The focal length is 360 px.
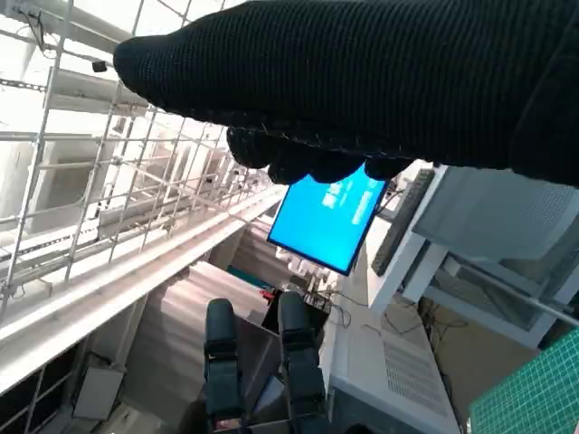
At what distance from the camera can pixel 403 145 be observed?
63 mm

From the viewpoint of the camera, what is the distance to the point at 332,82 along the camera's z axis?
0.062m

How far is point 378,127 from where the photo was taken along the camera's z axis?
62mm

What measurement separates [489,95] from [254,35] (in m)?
0.040

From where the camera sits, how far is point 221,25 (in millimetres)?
68

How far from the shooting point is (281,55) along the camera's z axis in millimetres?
63

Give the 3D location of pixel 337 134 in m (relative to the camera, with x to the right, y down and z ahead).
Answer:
(0.009, -0.015, 0.067)

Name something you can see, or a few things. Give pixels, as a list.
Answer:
- bright blue screen (326, 221)

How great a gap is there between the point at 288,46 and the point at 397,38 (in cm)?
1.8

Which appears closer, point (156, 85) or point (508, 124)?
point (508, 124)

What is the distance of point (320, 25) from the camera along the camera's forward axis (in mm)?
61

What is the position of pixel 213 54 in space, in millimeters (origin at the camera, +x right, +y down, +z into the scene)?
(-14, -30, 68)

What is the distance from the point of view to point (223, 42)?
2.65 inches

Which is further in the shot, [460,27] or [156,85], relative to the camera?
[156,85]

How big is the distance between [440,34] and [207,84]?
4.2cm

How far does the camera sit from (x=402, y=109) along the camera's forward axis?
2.34 inches

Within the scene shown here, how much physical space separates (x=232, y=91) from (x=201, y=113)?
0.010m
